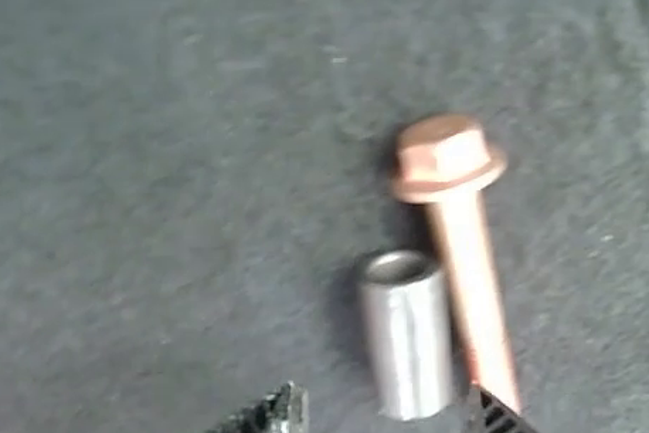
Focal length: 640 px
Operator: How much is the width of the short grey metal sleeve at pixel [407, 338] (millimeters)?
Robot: 21 millimeters
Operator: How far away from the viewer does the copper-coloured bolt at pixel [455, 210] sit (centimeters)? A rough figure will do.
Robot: 14 centimeters
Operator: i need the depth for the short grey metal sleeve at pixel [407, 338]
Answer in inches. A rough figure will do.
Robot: 6 inches
